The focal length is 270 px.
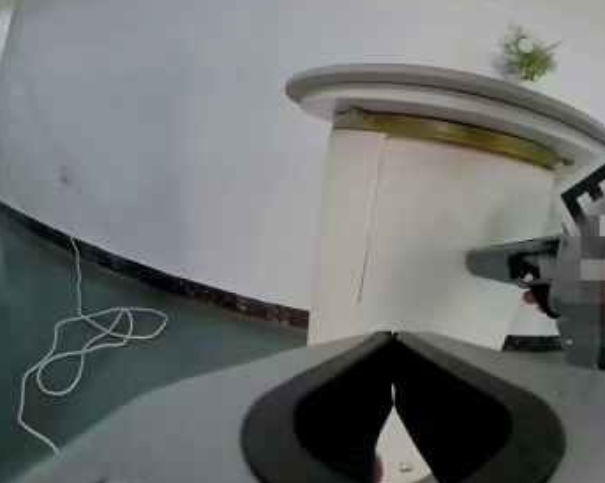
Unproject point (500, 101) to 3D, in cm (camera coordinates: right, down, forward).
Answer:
(15.5, -11.6, 15.7)

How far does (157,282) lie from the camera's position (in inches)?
46.87

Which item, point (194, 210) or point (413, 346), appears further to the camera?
point (194, 210)

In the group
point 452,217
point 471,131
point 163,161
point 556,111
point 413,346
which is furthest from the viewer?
point 163,161

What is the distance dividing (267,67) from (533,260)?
0.889 meters

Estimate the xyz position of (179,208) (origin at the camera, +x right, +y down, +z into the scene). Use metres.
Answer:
(-0.468, -0.113, 1.023)

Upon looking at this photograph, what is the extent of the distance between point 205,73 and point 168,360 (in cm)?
93.5

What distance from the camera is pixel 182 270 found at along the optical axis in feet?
3.656

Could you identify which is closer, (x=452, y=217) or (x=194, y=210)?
(x=452, y=217)

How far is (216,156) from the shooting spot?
91.0 cm

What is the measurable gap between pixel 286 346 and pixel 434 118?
0.903m

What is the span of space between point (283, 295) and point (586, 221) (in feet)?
3.145

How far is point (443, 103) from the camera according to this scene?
0.182 meters

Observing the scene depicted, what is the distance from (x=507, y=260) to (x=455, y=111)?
13.9cm

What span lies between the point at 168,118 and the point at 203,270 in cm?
57.2

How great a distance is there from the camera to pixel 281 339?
0.987m

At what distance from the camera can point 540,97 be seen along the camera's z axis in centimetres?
13.3

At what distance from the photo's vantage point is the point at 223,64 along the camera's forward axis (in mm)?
807

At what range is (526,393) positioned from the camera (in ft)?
0.168

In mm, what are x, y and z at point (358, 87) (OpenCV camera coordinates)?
(45, -143, 219)

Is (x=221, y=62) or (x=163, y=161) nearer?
(x=221, y=62)

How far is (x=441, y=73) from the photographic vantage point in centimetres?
15.7

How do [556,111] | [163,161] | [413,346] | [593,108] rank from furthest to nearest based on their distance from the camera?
[163,161], [593,108], [556,111], [413,346]
